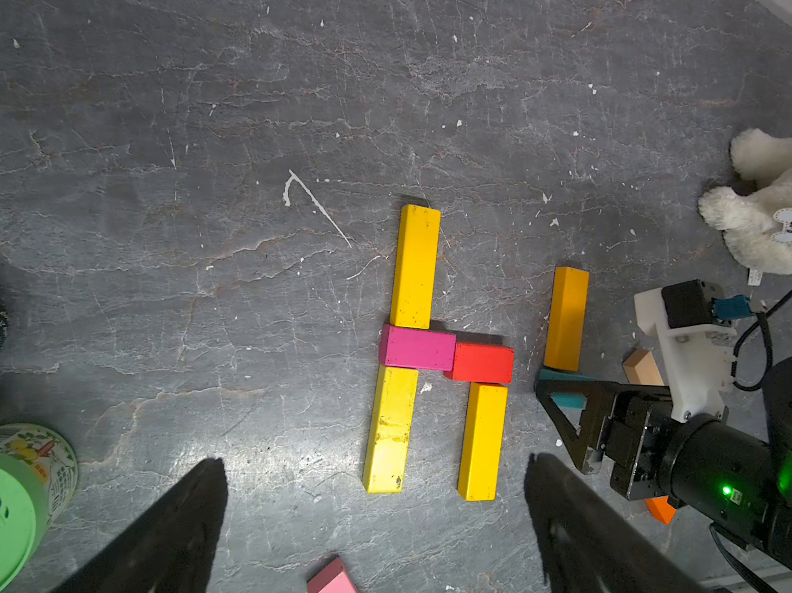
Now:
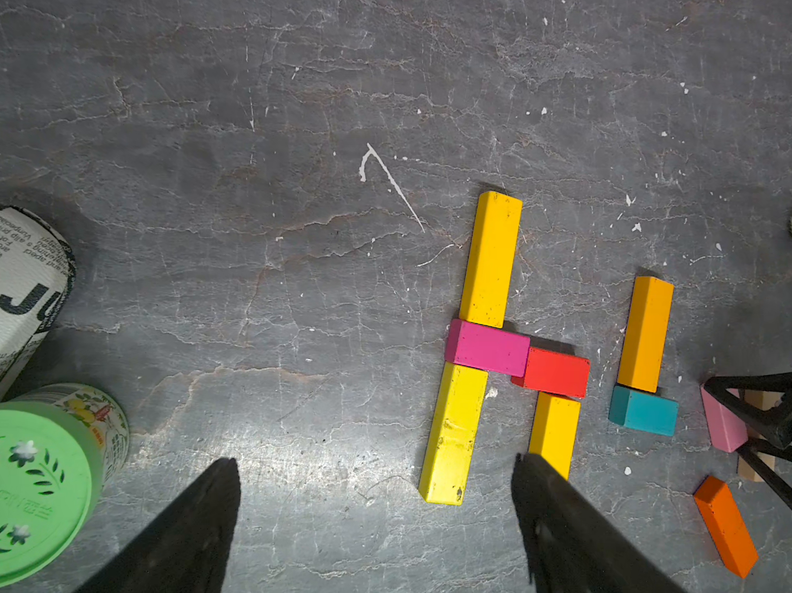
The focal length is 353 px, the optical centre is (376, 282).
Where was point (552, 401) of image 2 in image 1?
[481, 389]
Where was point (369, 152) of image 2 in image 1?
[292, 177]
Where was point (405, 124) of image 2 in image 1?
[325, 148]
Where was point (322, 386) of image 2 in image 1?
[263, 399]
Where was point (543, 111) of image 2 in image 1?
[458, 123]
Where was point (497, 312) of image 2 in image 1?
[422, 314]
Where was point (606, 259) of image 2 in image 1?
[527, 254]
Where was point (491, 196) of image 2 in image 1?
[410, 209]
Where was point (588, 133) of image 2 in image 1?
[502, 140]
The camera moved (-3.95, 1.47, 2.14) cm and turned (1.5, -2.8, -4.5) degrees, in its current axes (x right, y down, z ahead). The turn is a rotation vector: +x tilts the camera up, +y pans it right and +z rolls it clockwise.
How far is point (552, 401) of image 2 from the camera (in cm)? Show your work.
In image 1: (481, 389)
Lens distortion: small
Without the rotation = (481, 389) rotated by (-1.5, 2.8, 4.5) degrees = (492, 410)
Shift in x = 492 - 552 = -60 px
Pixels from centre = 492 - 376 = 116 px
Depth = (focal length * move right - pixels from centre * move ahead) / shift = (353 * (-3.95) - 116 * 2.14) / (-60) = (-1394.35 - 248.24) / (-60) = -1642.59 / (-60) = 27.4 cm
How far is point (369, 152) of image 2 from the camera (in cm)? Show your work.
In image 1: (292, 177)
Lens distortion: small, but non-square pixels can throw off triangulation
Estimated depth ≈ 24.4 cm
